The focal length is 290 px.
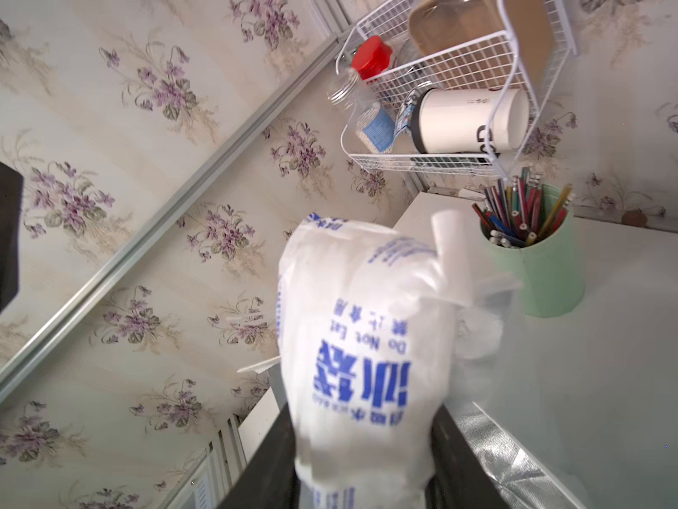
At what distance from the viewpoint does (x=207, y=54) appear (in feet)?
1.677

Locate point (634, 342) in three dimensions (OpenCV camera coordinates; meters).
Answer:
(0.364, 0.100, 0.325)

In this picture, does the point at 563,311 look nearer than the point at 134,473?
Yes

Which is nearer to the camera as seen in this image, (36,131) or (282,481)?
(282,481)

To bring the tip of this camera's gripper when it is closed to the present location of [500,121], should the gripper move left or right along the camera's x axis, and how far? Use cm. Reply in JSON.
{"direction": "right", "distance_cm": 16.9}

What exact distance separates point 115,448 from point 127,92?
2.056ft

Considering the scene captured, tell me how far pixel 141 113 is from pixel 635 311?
0.772 metres

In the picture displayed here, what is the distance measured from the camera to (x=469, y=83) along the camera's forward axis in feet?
1.147

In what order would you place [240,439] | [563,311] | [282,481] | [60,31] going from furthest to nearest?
[240,439] > [60,31] > [563,311] > [282,481]

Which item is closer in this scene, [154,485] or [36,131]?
[36,131]

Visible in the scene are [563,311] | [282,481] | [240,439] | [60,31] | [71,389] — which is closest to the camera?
[282,481]

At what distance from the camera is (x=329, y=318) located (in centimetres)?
6.8

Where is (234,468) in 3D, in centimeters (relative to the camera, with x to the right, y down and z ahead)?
(-21.1, 40.8, 60.1)

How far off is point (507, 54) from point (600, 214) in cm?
35.3

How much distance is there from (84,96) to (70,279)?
10.61 inches

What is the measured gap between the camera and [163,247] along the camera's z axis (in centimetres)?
55.8

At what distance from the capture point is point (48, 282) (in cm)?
49.0

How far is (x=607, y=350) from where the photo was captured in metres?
0.336

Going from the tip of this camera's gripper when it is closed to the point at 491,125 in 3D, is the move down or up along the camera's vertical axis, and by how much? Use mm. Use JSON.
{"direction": "up", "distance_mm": 183}

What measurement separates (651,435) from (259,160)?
26.89 inches

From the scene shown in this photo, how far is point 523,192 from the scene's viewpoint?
0.359 m

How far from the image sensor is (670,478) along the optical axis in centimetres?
25.6

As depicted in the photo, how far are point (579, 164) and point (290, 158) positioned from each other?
1.746 feet

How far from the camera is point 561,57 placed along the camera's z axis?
331 mm

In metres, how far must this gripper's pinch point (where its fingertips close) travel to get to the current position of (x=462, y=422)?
0.373

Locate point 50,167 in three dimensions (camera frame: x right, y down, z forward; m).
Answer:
(-0.430, -0.122, 0.458)

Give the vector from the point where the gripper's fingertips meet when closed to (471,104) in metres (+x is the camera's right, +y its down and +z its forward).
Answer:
(0.146, -0.211, 0.222)
